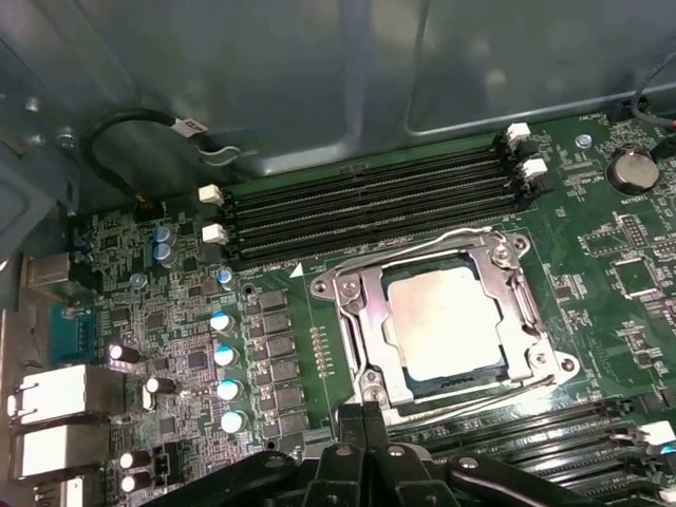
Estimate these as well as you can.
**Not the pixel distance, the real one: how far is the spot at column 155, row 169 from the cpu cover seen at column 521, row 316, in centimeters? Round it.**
17 centimeters.

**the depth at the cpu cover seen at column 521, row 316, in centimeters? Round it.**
18 centimeters.

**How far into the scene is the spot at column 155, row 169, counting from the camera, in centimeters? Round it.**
19 centimeters.

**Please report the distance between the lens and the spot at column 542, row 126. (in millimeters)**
217 millimeters.

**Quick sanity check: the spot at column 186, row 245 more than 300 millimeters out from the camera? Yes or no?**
No.

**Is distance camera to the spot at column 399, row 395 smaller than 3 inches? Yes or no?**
No.

